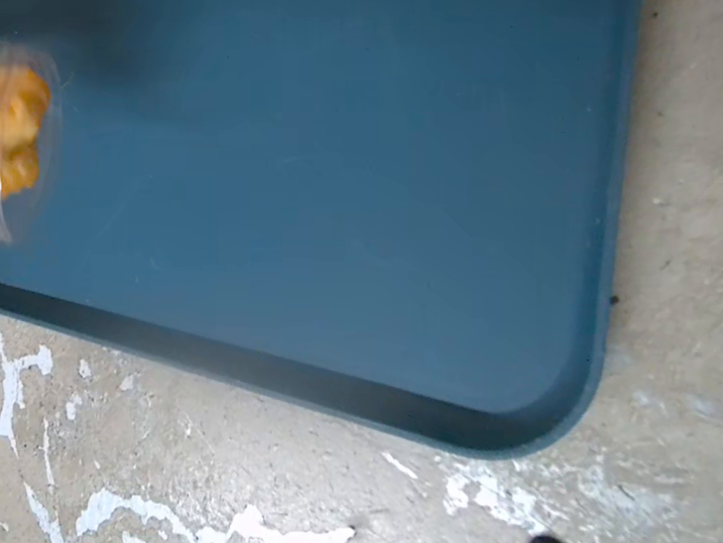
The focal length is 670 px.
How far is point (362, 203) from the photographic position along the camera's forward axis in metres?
0.241

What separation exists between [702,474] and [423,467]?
0.076 meters

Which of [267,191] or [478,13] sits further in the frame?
[267,191]

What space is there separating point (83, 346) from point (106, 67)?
4.79 inches

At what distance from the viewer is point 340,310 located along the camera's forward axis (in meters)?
0.248

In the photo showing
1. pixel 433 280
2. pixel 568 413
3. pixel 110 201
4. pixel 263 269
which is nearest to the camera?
pixel 568 413

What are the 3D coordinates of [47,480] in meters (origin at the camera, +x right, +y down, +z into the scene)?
(-0.154, 0.097, 0.313)

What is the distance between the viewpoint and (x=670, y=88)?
0.212 m

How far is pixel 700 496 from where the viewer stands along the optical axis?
0.725ft

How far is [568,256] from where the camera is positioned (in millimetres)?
221

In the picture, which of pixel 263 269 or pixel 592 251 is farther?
pixel 263 269

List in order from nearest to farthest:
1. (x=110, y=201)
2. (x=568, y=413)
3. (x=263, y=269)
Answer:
(x=568, y=413) < (x=263, y=269) < (x=110, y=201)

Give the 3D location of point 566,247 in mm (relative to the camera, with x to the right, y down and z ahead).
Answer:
(57, -8, 220)

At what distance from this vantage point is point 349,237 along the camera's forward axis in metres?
0.244

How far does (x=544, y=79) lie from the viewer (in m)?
0.218

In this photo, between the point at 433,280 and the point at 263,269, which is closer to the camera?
the point at 433,280

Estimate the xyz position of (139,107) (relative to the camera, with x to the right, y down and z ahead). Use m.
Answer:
(-0.095, -0.065, 0.270)

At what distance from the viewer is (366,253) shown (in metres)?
0.243

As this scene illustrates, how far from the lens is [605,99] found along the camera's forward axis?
212mm

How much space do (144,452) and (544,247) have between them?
0.597ft

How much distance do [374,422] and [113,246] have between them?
13.2 cm

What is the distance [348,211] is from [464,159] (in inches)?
1.66

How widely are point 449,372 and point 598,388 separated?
0.041 meters
